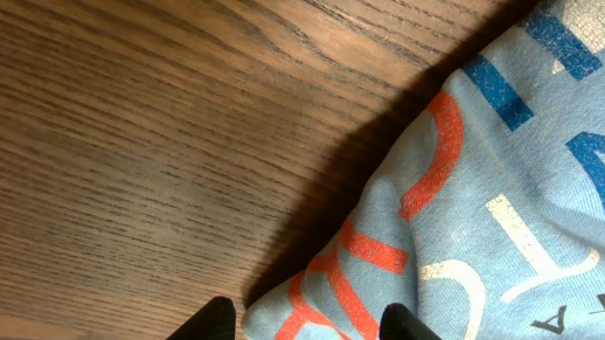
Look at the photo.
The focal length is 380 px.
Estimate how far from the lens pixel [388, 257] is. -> Its depth is about 11.9 cm.
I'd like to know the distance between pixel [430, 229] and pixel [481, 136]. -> ~3.2 cm
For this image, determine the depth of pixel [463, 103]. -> Its depth is about 11.4 cm.
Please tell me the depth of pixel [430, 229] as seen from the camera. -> That's 11.3 cm.
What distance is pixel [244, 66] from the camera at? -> 12.8 cm.
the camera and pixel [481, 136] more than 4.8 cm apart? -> yes
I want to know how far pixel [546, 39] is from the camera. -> About 10.6 cm.
